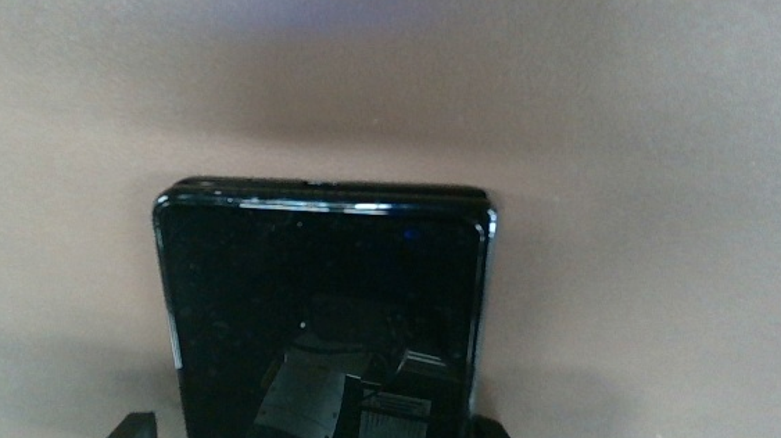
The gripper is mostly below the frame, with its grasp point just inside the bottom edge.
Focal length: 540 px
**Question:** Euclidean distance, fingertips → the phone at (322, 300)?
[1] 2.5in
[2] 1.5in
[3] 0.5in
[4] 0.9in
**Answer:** 1

